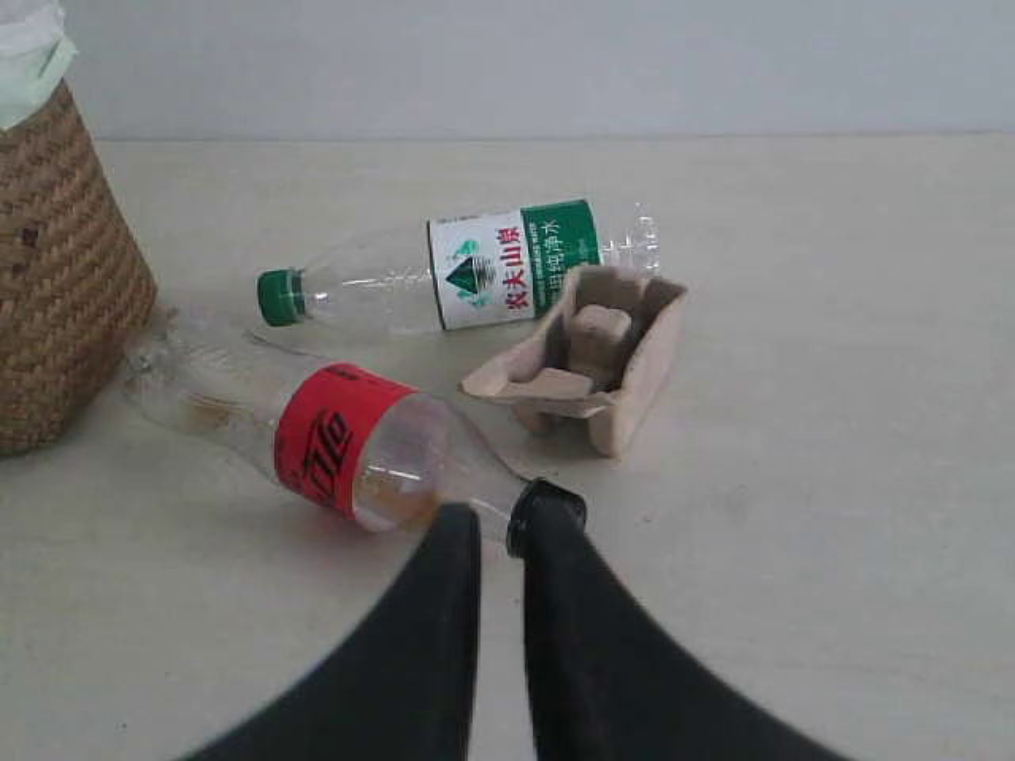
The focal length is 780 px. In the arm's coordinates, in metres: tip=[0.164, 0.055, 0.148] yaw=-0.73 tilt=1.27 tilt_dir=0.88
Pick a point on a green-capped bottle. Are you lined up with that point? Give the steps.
Green-capped bottle: pixel (478, 270)
Where the gripper would land if it went straight down: below the image
Offset right in the image ~ -0.025 m
Offset up in the image ~ 0.285 m
Image right, in the arm's axes = (cos(yaw), sin(yaw)) = (cos(-0.73), sin(-0.73)) = (0.745, -0.667)
Image up, in the arm's axes = (-sin(yaw), cos(yaw)) = (0.667, 0.745)
Move = offset right * image right + offset up * image up = -0.025 * (0.745, -0.667) + 0.285 * (0.667, 0.745) = (0.171, 0.229) m
Target = tip + move = (0.164, 0.055) + (0.171, 0.229) = (0.335, 0.284) m
Distance to move = sqrt(0.171**2 + 0.229**2) = 0.286 m
Lined up (within 0.02 m)? 0.286 >= 0.02, so no
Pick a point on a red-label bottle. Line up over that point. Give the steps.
Red-label bottle: pixel (335, 436)
Where the gripper would land if it went straight down: below the image
Offset right in the image ~ -0.079 m
Offset up in the image ~ 0.153 m
Image right, in the arm's axes = (cos(yaw), sin(yaw)) = (cos(-0.73), sin(-0.73)) = (0.745, -0.667)
Image up, in the arm's axes = (-sin(yaw), cos(yaw)) = (0.667, 0.745)
Move = offset right * image right + offset up * image up = -0.079 * (0.745, -0.667) + 0.153 * (0.667, 0.745) = (0.043, 0.167) m
Target = tip + move = (0.164, 0.055) + (0.043, 0.167) = (0.207, 0.222) m
Distance to move = sqrt(0.043**2 + 0.167**2) = 0.172 m
Lined up already (within 0.02 m)? 0.172 >= 0.02, so no
